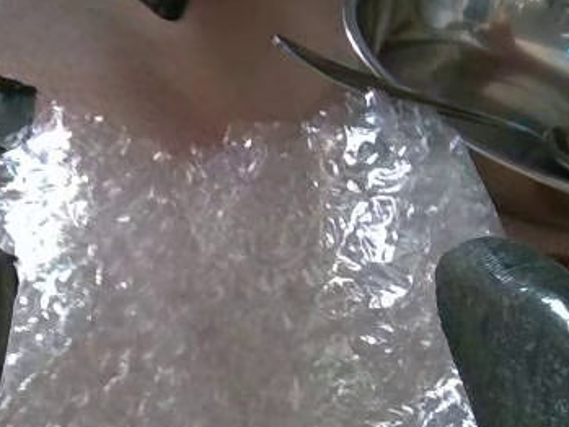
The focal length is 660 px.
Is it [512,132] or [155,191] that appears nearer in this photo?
[155,191]

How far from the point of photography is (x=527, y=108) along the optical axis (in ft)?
0.985

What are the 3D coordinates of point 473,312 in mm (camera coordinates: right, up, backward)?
(25, -13, -90)

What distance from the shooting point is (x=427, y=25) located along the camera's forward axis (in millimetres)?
304

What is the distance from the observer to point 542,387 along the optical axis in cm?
7.4

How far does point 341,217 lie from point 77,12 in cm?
17.7

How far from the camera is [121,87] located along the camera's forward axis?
0.243 meters

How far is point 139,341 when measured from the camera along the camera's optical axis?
0.436 feet

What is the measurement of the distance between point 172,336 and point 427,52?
0.210 metres

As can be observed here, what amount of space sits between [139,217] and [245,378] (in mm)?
52

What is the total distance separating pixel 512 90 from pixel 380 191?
16.6cm

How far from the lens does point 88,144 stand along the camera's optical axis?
182 mm

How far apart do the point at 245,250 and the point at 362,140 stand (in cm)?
4.8

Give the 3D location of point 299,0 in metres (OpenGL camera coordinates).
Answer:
(0.007, 0.105, -0.326)

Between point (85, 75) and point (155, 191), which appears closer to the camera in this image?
point (155, 191)

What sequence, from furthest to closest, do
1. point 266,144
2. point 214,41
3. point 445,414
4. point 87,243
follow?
point 214,41 → point 266,144 → point 87,243 → point 445,414

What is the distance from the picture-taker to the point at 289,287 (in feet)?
0.486

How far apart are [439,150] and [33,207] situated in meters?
0.106

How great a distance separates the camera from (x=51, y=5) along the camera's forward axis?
275 mm

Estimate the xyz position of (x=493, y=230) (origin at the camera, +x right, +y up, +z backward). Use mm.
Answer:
(48, -4, -159)

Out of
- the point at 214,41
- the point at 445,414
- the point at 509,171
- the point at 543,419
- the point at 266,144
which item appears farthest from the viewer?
the point at 214,41

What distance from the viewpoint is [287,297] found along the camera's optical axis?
5.75 inches

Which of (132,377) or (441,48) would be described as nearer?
(132,377)
